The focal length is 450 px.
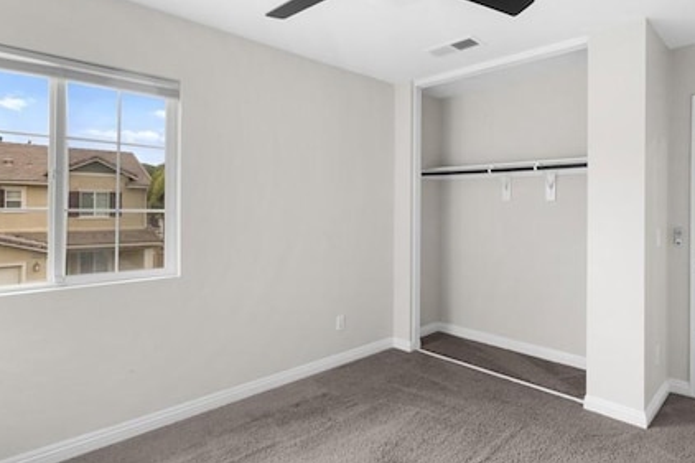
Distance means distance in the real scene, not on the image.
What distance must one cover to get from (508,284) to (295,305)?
208 centimetres

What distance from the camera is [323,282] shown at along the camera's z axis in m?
3.80

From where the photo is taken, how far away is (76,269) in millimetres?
2672

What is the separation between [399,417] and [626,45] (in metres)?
2.80

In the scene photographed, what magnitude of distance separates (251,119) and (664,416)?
3423mm

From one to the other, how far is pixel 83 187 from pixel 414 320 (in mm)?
2880

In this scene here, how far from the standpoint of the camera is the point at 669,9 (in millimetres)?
2473

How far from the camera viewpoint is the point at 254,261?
334cm

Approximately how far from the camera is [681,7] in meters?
2.45

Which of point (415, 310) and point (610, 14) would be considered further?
point (415, 310)

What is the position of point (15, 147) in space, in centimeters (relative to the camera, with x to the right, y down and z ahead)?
(-173, -45, 245)

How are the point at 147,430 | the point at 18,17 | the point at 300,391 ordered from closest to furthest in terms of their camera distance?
1. the point at 18,17
2. the point at 147,430
3. the point at 300,391

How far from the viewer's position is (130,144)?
2.84 metres

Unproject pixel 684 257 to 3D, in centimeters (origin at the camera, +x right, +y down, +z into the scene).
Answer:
(245, 19, 312)

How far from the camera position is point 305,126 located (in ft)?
11.7

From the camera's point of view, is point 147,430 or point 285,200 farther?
point 285,200

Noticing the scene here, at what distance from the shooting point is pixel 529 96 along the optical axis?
404cm

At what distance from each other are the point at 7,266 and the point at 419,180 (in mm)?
3085

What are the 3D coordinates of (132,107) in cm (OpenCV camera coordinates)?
(-132, -78, 283)

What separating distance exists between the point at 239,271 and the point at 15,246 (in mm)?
1267

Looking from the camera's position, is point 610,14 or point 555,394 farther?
point 555,394

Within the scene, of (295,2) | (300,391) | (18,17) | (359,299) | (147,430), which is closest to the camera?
(295,2)

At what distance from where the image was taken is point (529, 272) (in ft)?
13.5
